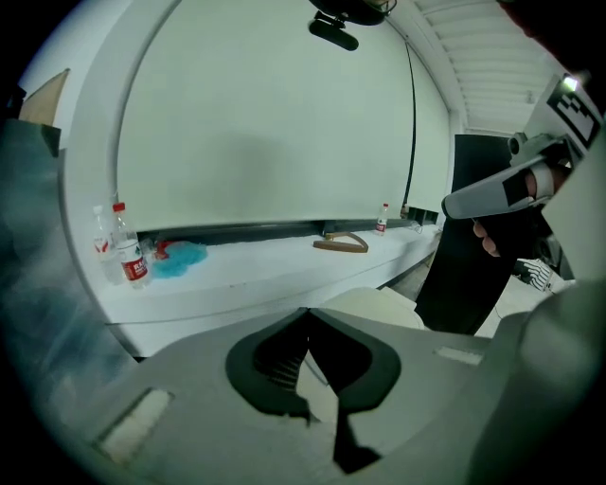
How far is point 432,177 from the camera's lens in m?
1.250

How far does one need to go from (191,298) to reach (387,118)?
1.309m

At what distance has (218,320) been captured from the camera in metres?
0.360

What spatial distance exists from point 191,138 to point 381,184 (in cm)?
98.7

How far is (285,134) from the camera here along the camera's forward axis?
0.465 m

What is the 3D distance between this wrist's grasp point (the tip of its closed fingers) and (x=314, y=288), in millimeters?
424

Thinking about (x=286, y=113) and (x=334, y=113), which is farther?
(x=334, y=113)

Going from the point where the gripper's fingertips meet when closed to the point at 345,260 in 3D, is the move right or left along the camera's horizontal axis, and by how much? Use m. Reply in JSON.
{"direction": "right", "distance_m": 0.151}

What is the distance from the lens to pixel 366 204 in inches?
31.89

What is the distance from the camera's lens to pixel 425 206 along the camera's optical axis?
1.342 m

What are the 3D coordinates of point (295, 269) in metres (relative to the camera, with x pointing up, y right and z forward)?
(-0.095, -0.030, 0.454)

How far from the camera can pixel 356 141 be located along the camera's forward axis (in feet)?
2.059

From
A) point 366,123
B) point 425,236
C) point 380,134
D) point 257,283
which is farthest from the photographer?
point 425,236

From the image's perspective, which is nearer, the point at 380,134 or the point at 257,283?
the point at 257,283

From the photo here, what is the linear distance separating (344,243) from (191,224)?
0.611m

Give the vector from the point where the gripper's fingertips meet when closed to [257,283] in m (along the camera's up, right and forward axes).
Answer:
(-0.070, -0.144, 0.273)

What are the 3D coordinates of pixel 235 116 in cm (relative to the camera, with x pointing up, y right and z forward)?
(41.2, -23.4, 36.1)

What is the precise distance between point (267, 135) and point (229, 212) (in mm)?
307

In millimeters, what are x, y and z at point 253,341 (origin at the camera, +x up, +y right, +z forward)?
(-51, -26, 61)

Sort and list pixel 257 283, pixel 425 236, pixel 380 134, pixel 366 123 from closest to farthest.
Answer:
pixel 257 283, pixel 366 123, pixel 380 134, pixel 425 236

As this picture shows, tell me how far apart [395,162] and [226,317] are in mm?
1266

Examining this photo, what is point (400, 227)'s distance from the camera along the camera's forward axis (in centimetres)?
127.1

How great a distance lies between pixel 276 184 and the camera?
517mm

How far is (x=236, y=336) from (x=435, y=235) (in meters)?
1.912

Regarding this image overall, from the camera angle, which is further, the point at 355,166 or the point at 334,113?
the point at 355,166

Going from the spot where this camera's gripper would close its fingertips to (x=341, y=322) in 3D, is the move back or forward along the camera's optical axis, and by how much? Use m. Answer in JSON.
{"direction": "back", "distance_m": 0.029}

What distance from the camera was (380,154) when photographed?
0.743m
